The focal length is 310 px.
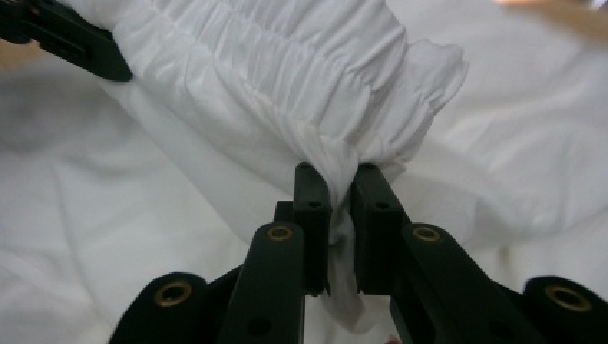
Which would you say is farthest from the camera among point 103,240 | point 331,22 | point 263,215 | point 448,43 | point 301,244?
point 448,43

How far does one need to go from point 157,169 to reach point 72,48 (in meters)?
0.105

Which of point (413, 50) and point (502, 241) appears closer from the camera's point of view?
point (413, 50)

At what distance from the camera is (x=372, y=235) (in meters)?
0.076

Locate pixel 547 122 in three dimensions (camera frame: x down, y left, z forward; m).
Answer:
(-0.041, -0.201, 0.255)

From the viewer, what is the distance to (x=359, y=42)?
0.092m

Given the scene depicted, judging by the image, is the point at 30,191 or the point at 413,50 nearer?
the point at 413,50

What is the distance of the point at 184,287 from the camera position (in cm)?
5.8

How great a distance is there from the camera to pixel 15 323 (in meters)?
0.165

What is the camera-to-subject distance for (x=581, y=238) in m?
0.203

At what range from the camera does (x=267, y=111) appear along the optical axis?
0.098m

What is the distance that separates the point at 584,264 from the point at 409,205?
0.111 metres

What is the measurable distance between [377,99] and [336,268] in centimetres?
5.4

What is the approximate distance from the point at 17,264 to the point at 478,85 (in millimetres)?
365

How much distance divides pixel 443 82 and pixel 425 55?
0.011 metres

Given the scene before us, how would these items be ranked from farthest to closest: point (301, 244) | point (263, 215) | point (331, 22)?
1. point (263, 215)
2. point (331, 22)
3. point (301, 244)

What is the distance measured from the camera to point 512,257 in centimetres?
19.6

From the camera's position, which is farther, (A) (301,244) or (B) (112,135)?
(B) (112,135)

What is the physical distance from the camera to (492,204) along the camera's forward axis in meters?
0.215

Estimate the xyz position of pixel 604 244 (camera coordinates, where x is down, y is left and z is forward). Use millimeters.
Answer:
(47, -193, 200)

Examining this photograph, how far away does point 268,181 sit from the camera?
0.381 feet

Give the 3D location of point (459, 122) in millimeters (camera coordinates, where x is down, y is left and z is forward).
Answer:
(-40, -127, 254)

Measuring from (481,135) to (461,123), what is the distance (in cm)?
1.7
